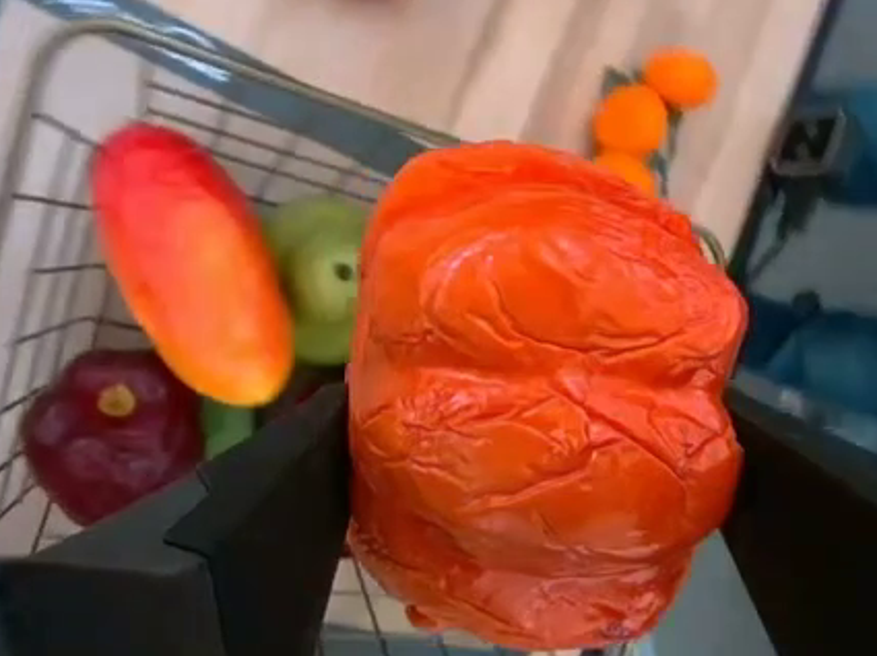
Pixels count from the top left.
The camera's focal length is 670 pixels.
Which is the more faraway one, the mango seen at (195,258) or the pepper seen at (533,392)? The mango is the more distant one.
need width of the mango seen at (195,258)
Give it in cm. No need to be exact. Around 5 cm across.
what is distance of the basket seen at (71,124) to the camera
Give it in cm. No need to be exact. That's 30 cm.
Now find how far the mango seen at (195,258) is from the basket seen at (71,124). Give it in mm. Just about 123 mm.
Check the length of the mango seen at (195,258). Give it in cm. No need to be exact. 12 cm.
